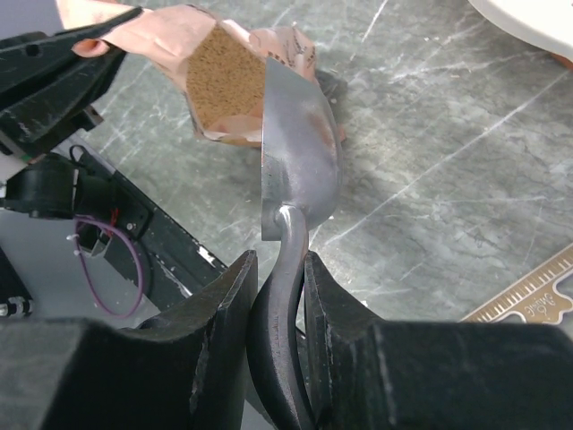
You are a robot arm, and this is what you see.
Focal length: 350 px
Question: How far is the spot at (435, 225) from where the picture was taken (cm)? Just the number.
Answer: 37.1

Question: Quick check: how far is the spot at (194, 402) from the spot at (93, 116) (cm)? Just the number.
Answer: 30.0

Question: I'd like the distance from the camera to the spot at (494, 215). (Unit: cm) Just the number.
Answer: 34.9

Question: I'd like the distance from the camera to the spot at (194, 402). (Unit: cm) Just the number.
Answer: 6.1

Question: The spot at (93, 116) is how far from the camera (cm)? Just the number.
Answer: 29.3

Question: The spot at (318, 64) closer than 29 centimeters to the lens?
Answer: No.

